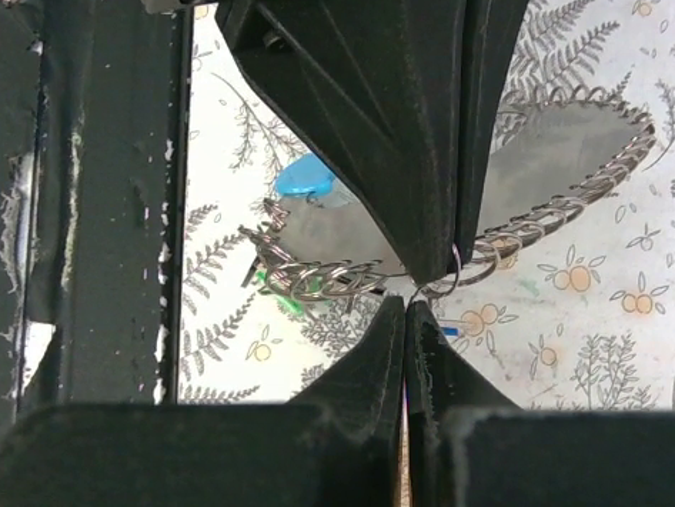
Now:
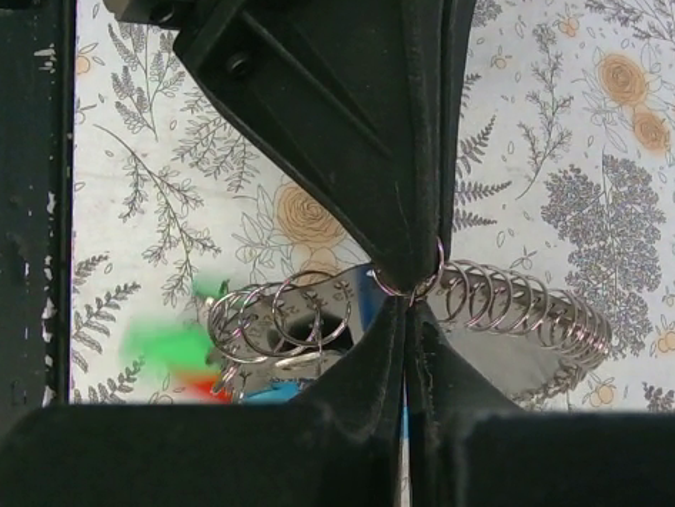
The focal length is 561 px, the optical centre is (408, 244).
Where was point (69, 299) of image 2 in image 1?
[182, 243]
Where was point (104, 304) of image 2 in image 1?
[213, 253]
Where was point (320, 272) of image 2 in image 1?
hidden
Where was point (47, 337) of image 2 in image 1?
[163, 279]
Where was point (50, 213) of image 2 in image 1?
[168, 160]
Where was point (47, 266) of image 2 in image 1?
[164, 212]
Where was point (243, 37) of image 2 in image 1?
moved
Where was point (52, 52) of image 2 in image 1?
out of view
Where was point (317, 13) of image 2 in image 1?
moved
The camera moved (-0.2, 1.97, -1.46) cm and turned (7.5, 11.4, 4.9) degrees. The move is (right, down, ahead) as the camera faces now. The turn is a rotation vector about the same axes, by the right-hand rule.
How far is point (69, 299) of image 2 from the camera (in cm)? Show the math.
Same point in image 1: (182, 243)
Lens distortion: small
Corrected for the turn = (182, 243) rotated by (-7.5, -11.4, -4.9) degrees = (39, 348)
Shift in y = 348 - 299 = 49 px
Pixels from centre = 348 - 244 = 104 px
Depth = (focal length * move down - pixels from centre * move ahead) / shift = (561 * 1.97 - 104 * (-1.46)) / 49 = (1105.17 - (-151.84)) / 49 = 1257.01 / 49 = 25.7 cm
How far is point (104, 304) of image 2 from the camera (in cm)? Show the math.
Same point in image 1: (213, 253)
Lens distortion: small
Corrected for the turn = (213, 253) rotated by (-7.5, -11.4, -4.9) degrees = (78, 355)
Shift in y = 355 - 304 = 51 px
Pixels from centre = 355 - 244 = 111 px
Depth = (focal length * move down - pixels from centre * move ahead) / shift = (561 * 1.97 - 111 * (-1.46)) / 51 = (1105.17 - (-162.06)) / 51 = 1267.23 / 51 = 24.8 cm
